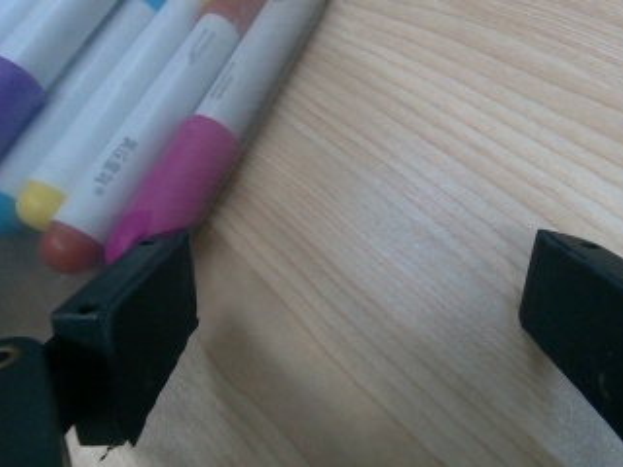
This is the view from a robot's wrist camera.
The range from the camera to the pink-capped marker @ (187, 176) is 11 cm.
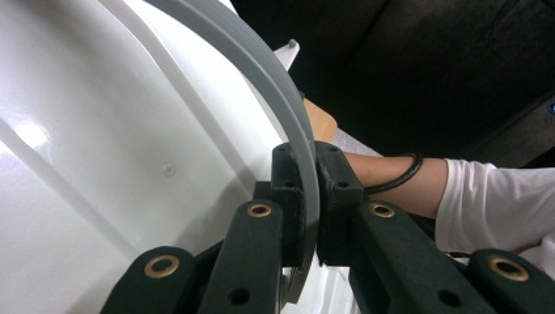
The range from the camera to the spot at pixel (369, 136) is 130 cm.
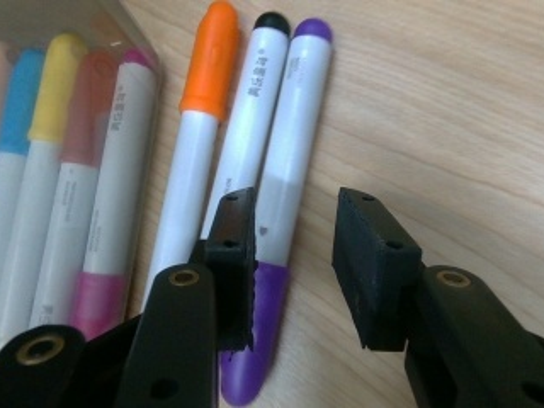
The range from the camera to the spot at pixel (31, 97) is 15 cm.
